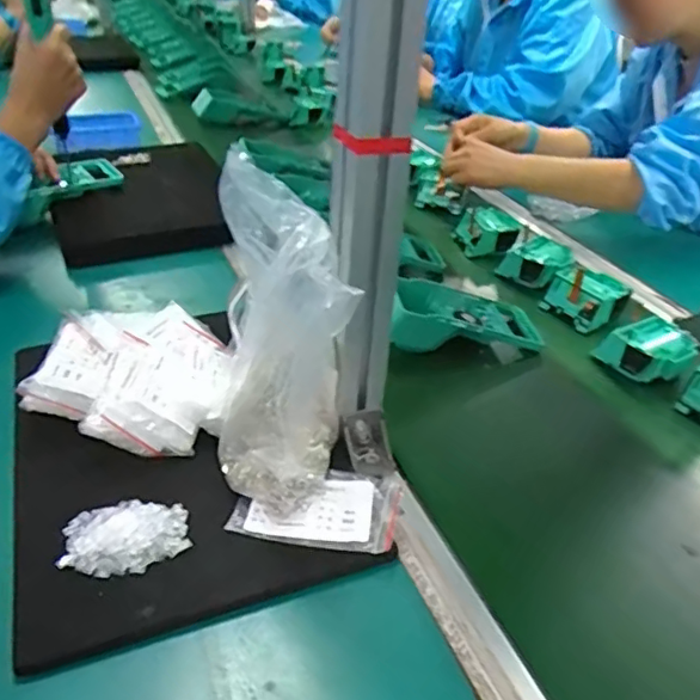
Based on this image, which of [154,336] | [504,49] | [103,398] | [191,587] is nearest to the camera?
[191,587]

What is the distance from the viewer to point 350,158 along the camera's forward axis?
440 millimetres

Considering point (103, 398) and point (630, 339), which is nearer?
point (103, 398)

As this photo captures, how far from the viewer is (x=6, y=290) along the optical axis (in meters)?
0.820

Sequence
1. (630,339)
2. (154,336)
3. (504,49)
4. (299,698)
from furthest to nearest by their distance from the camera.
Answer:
(504,49) → (630,339) → (154,336) → (299,698)

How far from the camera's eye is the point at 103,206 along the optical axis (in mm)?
1005

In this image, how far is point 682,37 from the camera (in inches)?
38.14

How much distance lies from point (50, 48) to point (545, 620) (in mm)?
816

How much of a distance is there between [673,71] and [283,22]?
1.645 m

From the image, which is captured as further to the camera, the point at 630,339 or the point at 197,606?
the point at 630,339

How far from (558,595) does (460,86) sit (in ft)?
3.900

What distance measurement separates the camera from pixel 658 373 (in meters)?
0.655

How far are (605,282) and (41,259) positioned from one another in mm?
694

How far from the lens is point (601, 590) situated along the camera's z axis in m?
0.587

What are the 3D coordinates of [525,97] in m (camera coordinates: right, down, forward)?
(0.360, -0.520, 1.382)

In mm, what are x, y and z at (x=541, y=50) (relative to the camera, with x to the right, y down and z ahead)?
(399, -622, 1396)

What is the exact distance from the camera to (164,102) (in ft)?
4.963

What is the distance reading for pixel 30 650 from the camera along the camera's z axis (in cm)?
40.0

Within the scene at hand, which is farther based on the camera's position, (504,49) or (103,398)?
(504,49)

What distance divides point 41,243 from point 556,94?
3.428ft

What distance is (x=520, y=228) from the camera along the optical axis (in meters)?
0.891

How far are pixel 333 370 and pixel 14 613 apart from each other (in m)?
0.261

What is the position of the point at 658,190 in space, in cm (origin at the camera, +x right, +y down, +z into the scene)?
(38.7, -20.0, 84.1)
